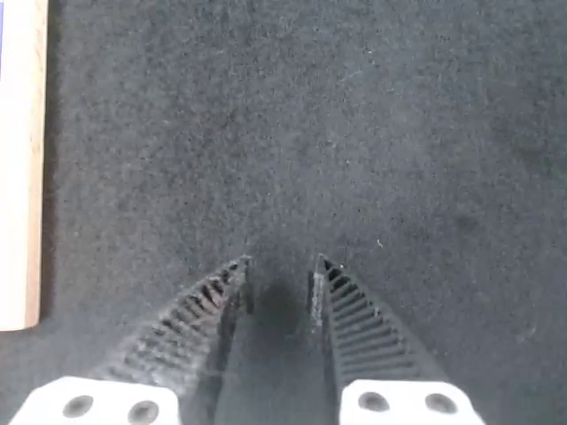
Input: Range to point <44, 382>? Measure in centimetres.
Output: It's 13.5 cm away.
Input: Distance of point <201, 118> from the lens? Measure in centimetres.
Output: Approximately 14.1 cm.
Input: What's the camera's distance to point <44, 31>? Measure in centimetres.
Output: That's 14.2 cm.
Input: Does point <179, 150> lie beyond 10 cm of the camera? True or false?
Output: true
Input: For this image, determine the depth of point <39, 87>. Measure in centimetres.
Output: Maybe 14.1 cm.
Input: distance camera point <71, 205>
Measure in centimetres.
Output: Roughly 14.0 cm.
